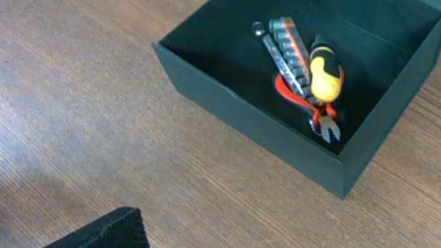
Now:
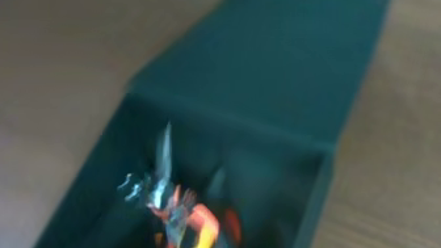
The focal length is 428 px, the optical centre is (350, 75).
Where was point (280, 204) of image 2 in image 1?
[382, 73]
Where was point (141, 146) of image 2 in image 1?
[273, 1]
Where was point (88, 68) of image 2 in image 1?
out of view
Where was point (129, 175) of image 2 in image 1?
[258, 20]
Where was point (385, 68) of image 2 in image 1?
out of view
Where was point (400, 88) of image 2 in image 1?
out of view
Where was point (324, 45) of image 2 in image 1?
out of view
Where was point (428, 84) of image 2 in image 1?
out of view
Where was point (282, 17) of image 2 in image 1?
out of view
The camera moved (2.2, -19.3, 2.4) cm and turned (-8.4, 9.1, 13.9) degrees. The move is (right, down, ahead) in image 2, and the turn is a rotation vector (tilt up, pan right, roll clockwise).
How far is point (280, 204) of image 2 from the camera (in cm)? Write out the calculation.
Match in image 1: (382, 73)
Lens distortion: small
With the camera's turn undone = (382, 73) rotated by (8.4, -9.1, -13.9) degrees = (305, 11)
Disparity in y = 11 - 204 = -193 px
Pixels from centre = 11 - 75 = -64 px
Depth = (focal length · move down - pixels from centre · move ahead) / disparity = (428 · (-19.3) - (-64) · 2.4) / (-193) = (-8260.4 - (-153.6)) / (-193) = -8106.8 / (-193) = 42.0 cm
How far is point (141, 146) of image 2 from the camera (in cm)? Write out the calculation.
Match in image 1: (273, 1)
Lens distortion: small
With the camera's turn undone = (273, 1) rotated by (8.4, -9.1, -13.9) degrees = (171, -39)
Disparity in y = -39 - 146 = -185 px
Pixels from centre = -39 - 75 = -114 px
Depth = (focal length · move down - pixels from centre · move ahead) / disparity = (428 · (-19.3) - (-114) · 2.4) / (-185) = (-8260.4 - (-273.6)) / (-185) = -7986.8 / (-185) = 43.2 cm
